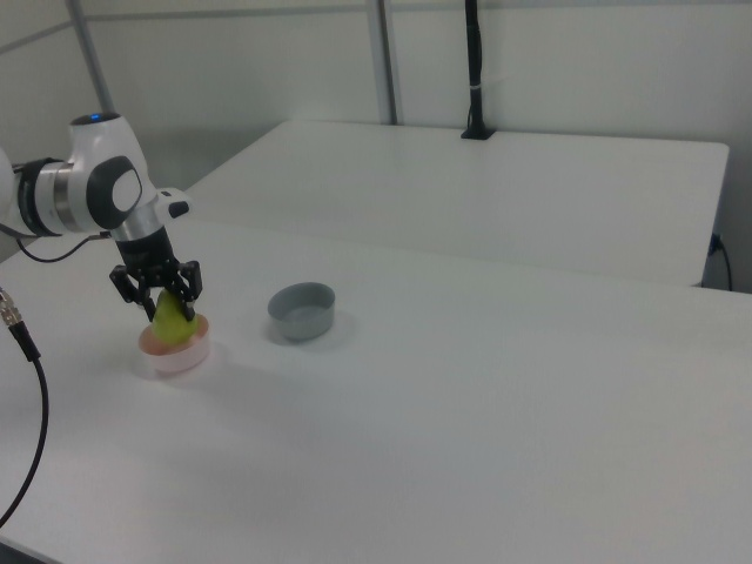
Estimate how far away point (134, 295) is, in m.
1.163
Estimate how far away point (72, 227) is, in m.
0.939
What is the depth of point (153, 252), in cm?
108.0
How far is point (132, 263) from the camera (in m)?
1.085
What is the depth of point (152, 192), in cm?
105.2
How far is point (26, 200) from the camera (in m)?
0.923
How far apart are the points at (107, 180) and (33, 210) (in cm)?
10.4
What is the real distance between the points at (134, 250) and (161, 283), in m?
0.079
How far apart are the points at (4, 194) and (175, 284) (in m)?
0.435
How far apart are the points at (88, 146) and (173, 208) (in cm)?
16.7
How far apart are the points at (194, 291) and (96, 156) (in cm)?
27.8
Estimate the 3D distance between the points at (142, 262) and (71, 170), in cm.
20.0
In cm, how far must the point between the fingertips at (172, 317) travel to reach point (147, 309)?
4.2
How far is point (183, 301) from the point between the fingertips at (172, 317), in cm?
5.7
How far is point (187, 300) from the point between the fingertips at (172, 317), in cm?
5.9
